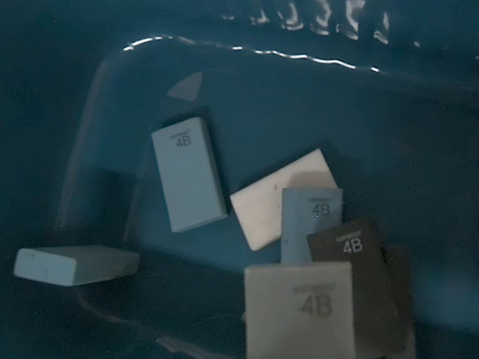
On screen, must the white eraser @ (300, 303) move down or up to reach the small blue eraser @ (183, 149)? Up.
which direction does the white eraser @ (300, 303) need to be dragged to reach the small blue eraser @ (183, 149), right or left? Left.
Given a maximum jaw aperture of 1.4 cm, is the small blue eraser @ (183, 149) too wide to be grasped between the jaws? Yes.
